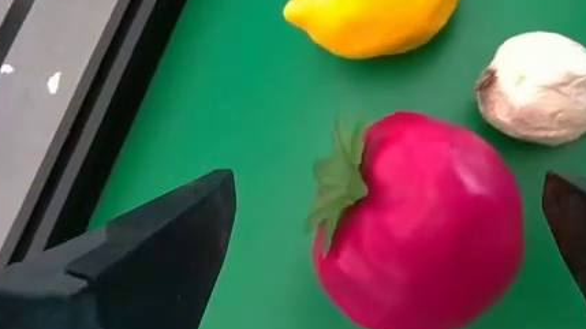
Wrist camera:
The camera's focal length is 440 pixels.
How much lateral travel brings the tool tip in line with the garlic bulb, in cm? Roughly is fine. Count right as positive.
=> 5
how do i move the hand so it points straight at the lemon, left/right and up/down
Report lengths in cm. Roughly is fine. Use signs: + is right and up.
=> 0, 4
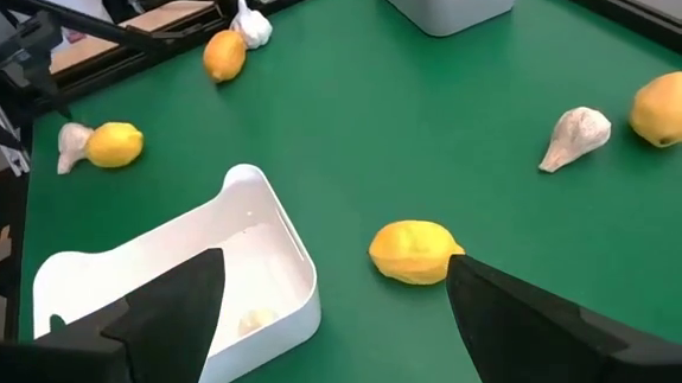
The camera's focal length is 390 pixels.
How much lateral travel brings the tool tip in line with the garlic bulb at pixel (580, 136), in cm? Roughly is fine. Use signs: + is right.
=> 23
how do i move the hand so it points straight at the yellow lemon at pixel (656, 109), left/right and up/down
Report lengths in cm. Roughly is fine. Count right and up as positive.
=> 28, 1
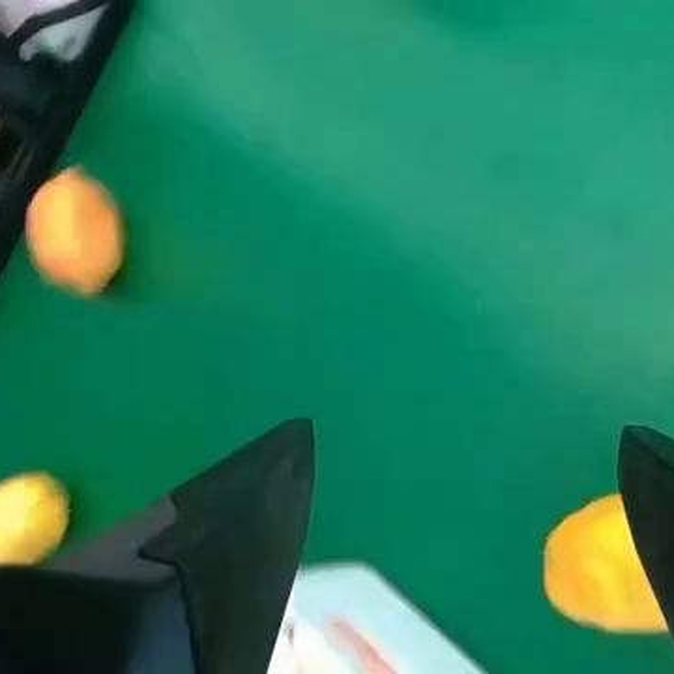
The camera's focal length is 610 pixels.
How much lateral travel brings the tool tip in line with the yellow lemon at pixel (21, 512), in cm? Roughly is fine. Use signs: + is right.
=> -25
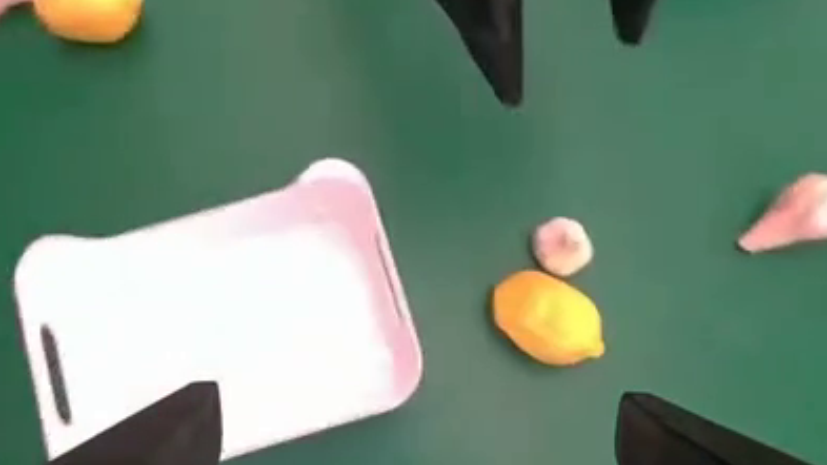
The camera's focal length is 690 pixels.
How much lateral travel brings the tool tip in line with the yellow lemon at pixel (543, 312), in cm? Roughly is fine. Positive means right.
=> 9
